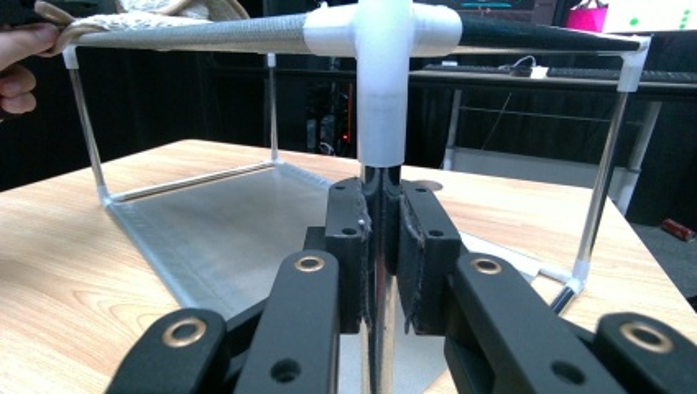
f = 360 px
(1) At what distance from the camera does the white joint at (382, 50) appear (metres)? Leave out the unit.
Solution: 0.077
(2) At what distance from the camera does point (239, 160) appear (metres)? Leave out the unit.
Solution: 0.656
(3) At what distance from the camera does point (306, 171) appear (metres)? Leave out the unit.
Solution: 0.589
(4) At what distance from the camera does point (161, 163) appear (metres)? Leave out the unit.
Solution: 0.637
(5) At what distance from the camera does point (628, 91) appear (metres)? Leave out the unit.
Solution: 0.238
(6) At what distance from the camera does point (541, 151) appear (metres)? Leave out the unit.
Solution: 1.790
